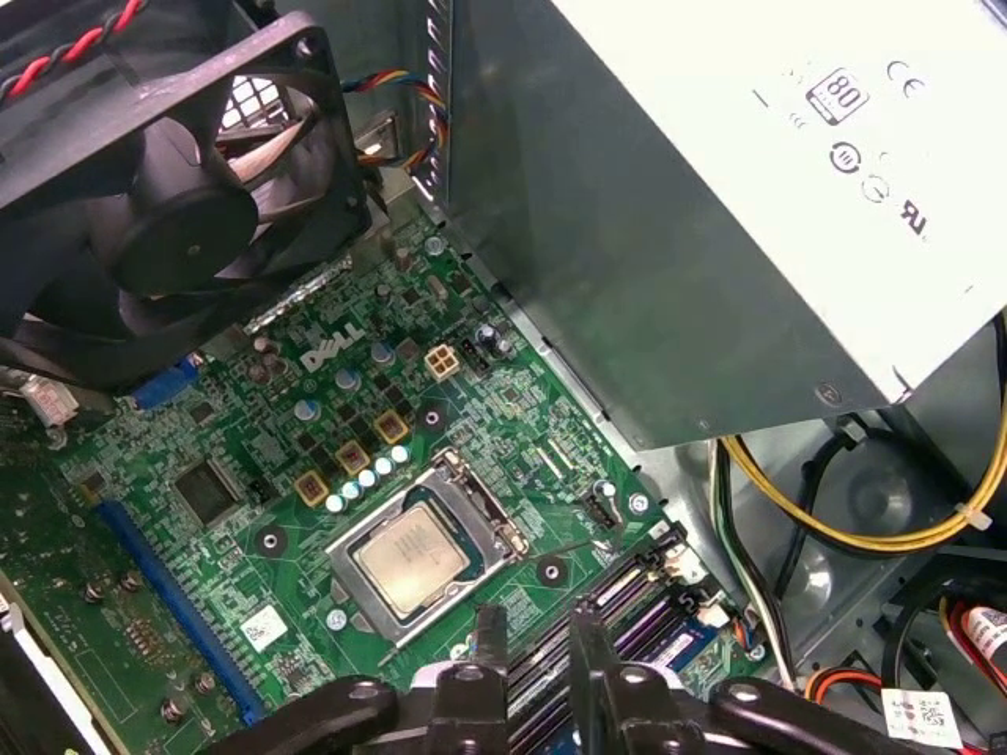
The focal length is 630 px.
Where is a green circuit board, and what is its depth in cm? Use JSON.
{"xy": [205, 471], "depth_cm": 23.2}
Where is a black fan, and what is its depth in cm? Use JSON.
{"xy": [154, 227], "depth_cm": 13.4}
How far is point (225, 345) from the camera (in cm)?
23.5
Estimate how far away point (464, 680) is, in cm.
10.9
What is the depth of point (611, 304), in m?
0.19
